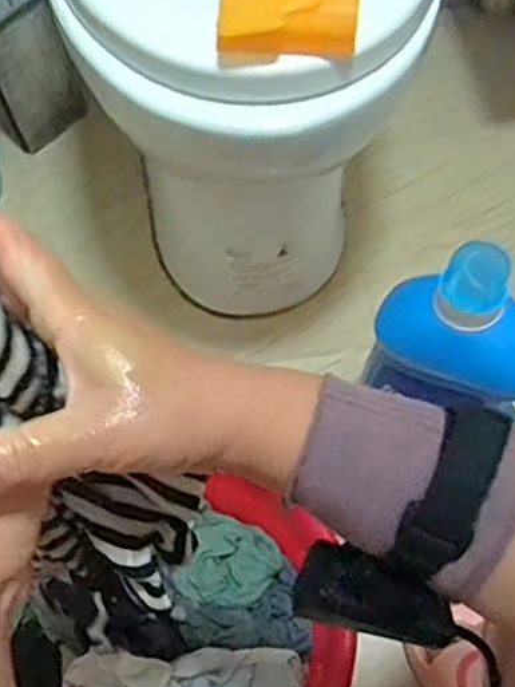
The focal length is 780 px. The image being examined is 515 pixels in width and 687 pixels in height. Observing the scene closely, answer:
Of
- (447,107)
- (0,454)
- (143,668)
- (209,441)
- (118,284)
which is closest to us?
(0,454)

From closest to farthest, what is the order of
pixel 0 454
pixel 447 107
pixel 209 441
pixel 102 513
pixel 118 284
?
pixel 0 454
pixel 209 441
pixel 102 513
pixel 118 284
pixel 447 107

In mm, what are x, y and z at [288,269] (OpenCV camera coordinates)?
(36, -85, 950)

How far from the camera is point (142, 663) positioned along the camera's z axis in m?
0.65

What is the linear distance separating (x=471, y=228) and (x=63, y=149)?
0.58m

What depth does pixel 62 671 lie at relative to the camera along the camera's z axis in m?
0.69

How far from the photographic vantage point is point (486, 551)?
29.5cm

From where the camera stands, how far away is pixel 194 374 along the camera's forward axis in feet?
1.02

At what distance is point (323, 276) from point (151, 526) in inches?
26.47

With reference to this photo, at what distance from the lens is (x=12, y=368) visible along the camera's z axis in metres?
0.29

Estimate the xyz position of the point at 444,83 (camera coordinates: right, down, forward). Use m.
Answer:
(0.260, -0.355, 1.138)

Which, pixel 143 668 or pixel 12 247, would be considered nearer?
pixel 12 247

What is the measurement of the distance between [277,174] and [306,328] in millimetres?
305

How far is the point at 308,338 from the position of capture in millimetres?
1019

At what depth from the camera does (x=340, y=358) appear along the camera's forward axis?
37.64 inches

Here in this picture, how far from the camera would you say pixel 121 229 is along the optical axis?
1.06 meters

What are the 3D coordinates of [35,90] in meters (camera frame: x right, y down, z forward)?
(-0.293, -0.328, 1.071)

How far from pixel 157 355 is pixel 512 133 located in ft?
3.25

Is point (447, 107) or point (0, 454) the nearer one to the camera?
point (0, 454)

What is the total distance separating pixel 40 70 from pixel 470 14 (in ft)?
2.19

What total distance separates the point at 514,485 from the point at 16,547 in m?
0.20

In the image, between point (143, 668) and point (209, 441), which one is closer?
point (209, 441)

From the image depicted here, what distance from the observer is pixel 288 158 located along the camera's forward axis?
72.4cm
